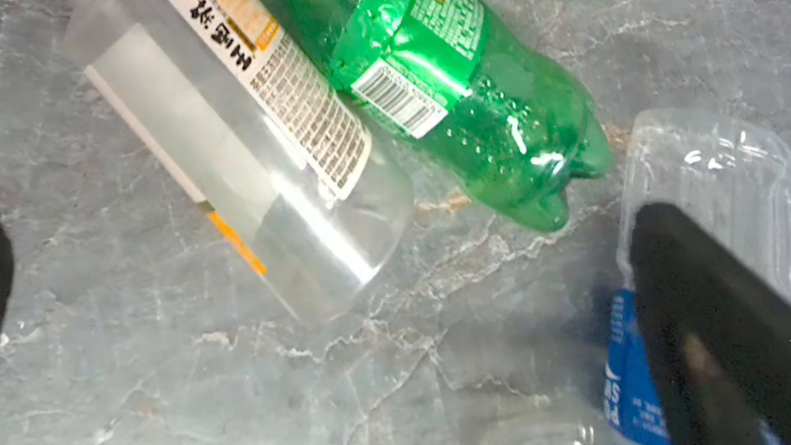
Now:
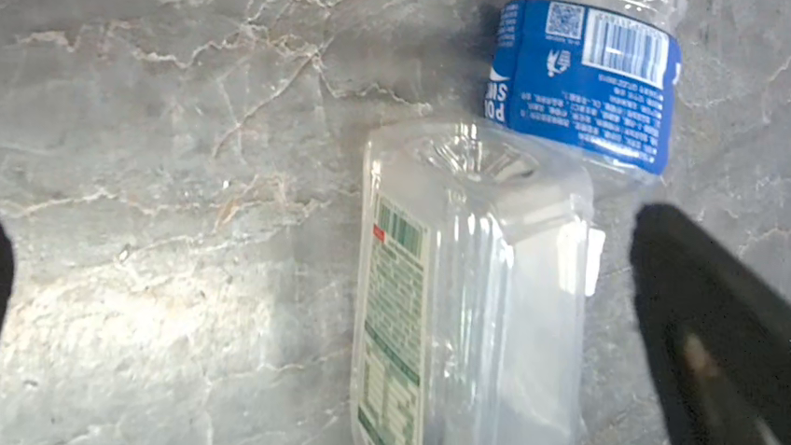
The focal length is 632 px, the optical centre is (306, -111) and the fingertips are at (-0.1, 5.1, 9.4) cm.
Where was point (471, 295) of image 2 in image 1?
out of view
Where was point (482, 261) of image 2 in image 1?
out of view
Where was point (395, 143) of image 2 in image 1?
[510, 443]
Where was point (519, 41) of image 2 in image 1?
[627, 339]
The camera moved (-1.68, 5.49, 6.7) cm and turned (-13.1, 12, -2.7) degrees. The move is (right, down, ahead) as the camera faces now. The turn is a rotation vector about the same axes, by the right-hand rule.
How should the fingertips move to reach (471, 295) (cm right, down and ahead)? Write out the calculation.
In image 1: out of view, so can't triangulate
Estimated depth ≈ 17.7 cm
Right of the camera ≈ 4.6 cm
Down from the camera ≈ 10.6 cm
From the fingertips = (right, down, depth) - fingertips = (4.6, 10.6, 17.7) - (-0.1, 5.1, 9.4) = (4.7, 5.5, 8.3) cm
If I closed now, would that point be between the fingertips? no
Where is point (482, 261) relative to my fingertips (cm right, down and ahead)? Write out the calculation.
In image 1: out of view, so can't triangulate
Estimated depth ≈ 17.6 cm
Right of the camera ≈ 4.9 cm
Down from the camera ≈ 9.7 cm
From the fingertips = (right, down, depth) - fingertips = (4.9, 9.7, 17.6) - (-0.1, 5.1, 9.4) = (5.0, 4.6, 8.2) cm
If I closed now, would that point be between the fingertips? no
